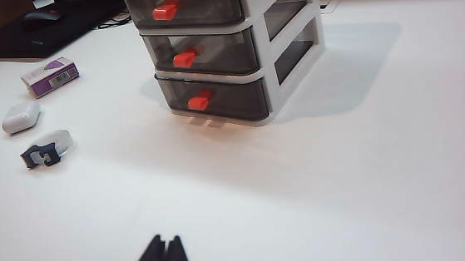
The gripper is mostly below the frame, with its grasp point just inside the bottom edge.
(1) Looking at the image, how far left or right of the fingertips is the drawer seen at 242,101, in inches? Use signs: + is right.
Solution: 1.6
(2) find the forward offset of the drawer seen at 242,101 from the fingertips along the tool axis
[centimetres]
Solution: 24.3
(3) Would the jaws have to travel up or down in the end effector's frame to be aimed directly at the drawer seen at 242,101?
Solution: down
